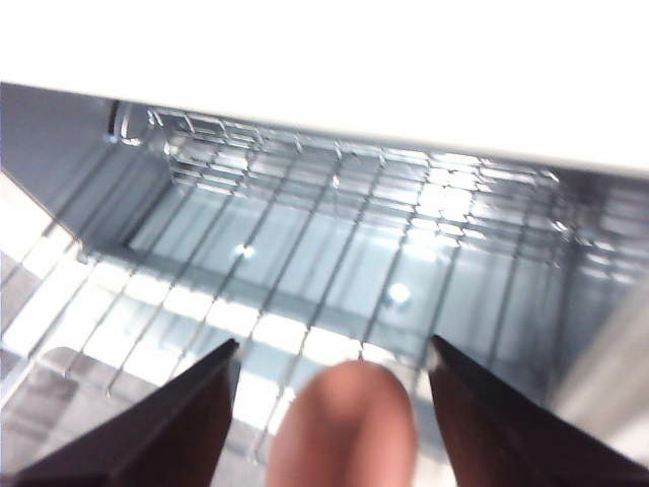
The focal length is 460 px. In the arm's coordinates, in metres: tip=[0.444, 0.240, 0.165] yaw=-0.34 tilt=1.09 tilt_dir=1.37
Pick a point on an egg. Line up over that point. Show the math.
Egg: at (345, 427)
Where the gripper would land: (345, 370)
Offset right in the picture ≈ 0.001 m
Offset up in the picture ≈ -0.017 m
Picture right, in the arm's axes = (cos(yaw), sin(yaw)) = (cos(-0.34), sin(-0.34)) = (0.943, -0.333)
Picture up, in the arm's axes = (-sin(yaw), cos(yaw)) = (0.333, 0.943)
Move = offset right × picture right + offset up × picture up = 0.001 × (0.943, -0.333) + (-0.017) × (0.333, 0.943) = (-0.005, -0.016) m
New position = tip + move = (0.444, 0.240) + (-0.005, -0.016) = (0.439, 0.224) m
Length of the move = √((-0.005)² + (-0.016)²) = 0.017 m
Lined up before the move (within 0.02 m)? 0.017 < 0.02, so yes
